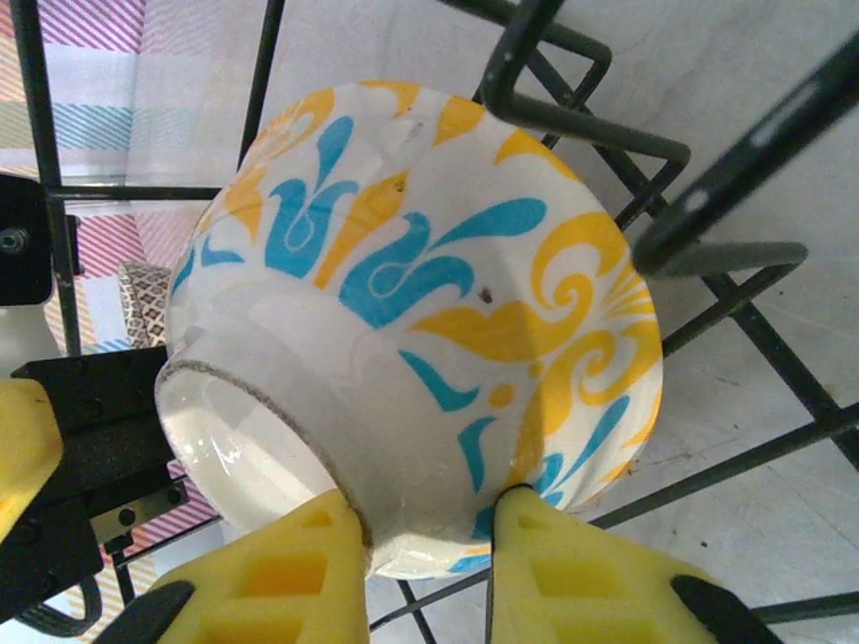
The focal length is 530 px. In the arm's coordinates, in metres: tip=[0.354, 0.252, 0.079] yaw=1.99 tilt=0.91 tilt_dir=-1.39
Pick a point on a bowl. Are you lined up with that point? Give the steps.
Bowl: at (430, 309)
Spot straight below the gripper: (431, 522)
Gap right in the picture ~ 0.001 m
Gap up in the picture ~ 0.039 m
Picture right, in the arm's axes = (cos(yaw), sin(yaw)) = (cos(1.99), sin(1.99)) = (-0.407, 0.913)
Picture up, in the arm's axes = (-sin(yaw), cos(yaw)) = (-0.913, -0.407)
Move = gap right * picture right + gap up * picture up = 0.001 * (-0.407, 0.913) + 0.039 * (-0.913, -0.407) = (-0.036, -0.015) m
Target = tip + move = (0.354, 0.252) + (-0.036, -0.015) = (0.318, 0.237) m
Length of the move = sqrt((-0.036)**2 + (-0.015)**2) = 0.039 m
Lined up (within 0.02 m)? 0.039 >= 0.02, so no
